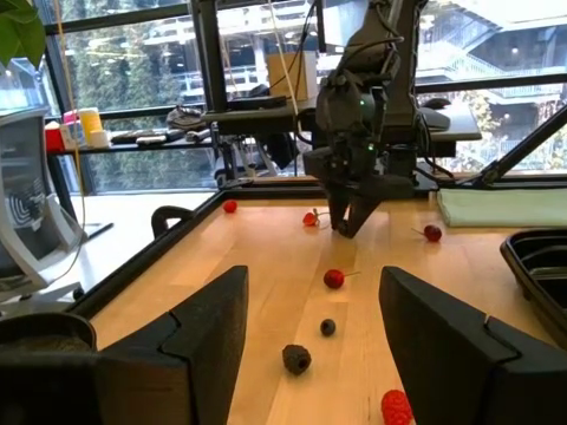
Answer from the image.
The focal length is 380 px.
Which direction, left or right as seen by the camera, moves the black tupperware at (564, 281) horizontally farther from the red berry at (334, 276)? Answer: right
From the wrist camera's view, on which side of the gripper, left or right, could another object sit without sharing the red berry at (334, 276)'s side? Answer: left
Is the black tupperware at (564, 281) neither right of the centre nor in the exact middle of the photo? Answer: no
